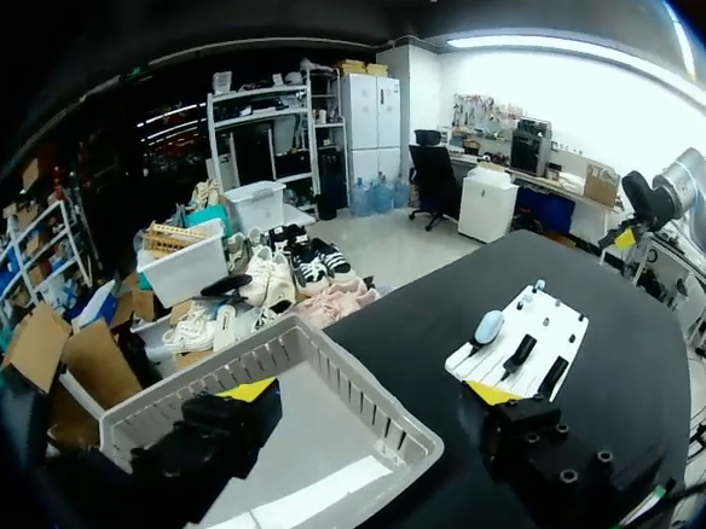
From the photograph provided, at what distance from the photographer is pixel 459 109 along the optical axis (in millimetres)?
3038

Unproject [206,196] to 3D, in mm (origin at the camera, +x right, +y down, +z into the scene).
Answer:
(-832, -400, 1238)

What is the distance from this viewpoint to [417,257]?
2.173 metres

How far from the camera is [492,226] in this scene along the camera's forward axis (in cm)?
215.8

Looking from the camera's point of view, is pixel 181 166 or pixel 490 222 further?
pixel 181 166

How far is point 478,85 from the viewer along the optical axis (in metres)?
2.619

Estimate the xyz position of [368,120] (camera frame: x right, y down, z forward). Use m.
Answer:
(0.163, -1.919, 2.986)

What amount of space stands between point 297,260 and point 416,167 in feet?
6.452

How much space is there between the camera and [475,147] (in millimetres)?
2970

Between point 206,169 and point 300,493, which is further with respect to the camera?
point 206,169

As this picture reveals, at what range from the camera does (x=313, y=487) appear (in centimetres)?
18.8

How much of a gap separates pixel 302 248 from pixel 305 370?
2.477ft

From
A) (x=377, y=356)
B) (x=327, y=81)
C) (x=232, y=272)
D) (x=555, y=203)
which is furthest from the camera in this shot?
(x=327, y=81)

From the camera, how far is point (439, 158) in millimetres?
2161

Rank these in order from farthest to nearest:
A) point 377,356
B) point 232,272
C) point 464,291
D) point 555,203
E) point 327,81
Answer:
1. point 327,81
2. point 555,203
3. point 232,272
4. point 464,291
5. point 377,356

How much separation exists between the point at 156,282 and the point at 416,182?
315.0 cm

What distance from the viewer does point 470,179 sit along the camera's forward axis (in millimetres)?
2130

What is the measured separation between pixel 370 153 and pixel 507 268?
10.196ft

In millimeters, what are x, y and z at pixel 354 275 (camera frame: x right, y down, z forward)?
(6, 41, 917)

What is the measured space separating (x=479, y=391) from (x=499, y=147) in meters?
3.650

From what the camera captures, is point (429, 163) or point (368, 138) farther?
point (368, 138)

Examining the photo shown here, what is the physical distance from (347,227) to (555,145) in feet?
9.000

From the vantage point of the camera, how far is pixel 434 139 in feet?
6.905
